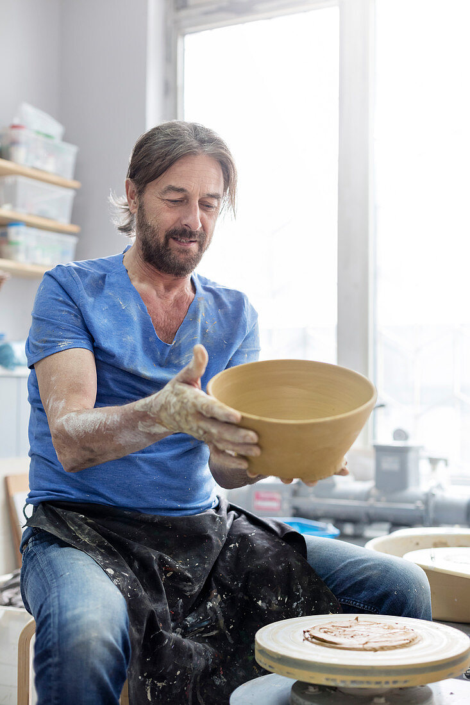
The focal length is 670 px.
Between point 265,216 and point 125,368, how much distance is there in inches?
76.3

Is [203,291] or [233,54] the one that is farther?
[233,54]

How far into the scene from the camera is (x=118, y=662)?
2.98ft

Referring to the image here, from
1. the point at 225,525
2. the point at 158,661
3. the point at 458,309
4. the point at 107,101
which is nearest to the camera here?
the point at 158,661

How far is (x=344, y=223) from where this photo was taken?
284 centimetres

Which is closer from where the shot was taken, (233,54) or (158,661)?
(158,661)

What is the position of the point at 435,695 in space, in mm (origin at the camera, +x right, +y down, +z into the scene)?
(291, 496, 972)

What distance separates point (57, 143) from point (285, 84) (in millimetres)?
1049

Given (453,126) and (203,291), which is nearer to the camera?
(203,291)

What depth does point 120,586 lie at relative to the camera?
103 centimetres

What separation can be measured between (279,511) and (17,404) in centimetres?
108

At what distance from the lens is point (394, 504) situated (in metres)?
2.43

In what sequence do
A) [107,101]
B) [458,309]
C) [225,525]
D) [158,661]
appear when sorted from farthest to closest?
[107,101]
[458,309]
[225,525]
[158,661]

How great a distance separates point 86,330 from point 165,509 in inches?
14.5

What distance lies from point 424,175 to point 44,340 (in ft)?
6.61

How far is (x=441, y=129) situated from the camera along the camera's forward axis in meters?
2.70

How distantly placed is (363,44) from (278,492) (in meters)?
1.88

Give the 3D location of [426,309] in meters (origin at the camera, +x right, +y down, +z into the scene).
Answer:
(0.78, -0.18, 2.71)

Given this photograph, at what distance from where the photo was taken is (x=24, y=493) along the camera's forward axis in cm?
236

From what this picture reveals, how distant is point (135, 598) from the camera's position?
103cm

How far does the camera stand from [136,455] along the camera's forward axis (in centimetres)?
125

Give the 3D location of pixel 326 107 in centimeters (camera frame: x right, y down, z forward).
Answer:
(40, -107, 294)

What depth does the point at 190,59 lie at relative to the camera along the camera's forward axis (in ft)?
10.6
